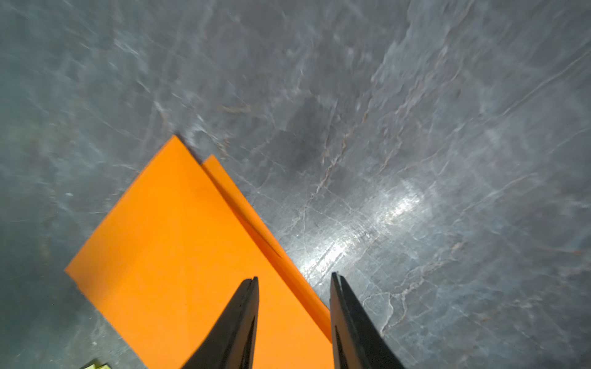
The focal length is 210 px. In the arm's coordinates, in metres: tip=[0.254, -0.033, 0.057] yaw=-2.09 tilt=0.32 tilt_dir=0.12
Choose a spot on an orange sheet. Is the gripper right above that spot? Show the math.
Orange sheet: at (165, 260)
Spot straight below the gripper: (306, 240)
Error right in the image ≈ -0.119 m
Error up in the image ≈ -0.030 m
Image right, in the arm's axes = (cos(yaw), sin(yaw)) = (cos(-2.09), sin(-2.09)) = (-0.496, -0.868)
Image up, in the arm's axes = (-sin(yaw), cos(yaw)) = (0.868, -0.496)
Move = error right · image right + error up · image up = -0.119 · (-0.496, -0.868) + (-0.030) · (0.868, -0.496) = (0.033, 0.118) m
Goal = tip + move = (0.254, -0.033) + (0.033, 0.118) = (0.287, 0.085) m
Length of the move = √(0.033² + 0.118²) = 0.123 m
Lined up (within 0.02 m)? 0.123 ≥ 0.02, so no
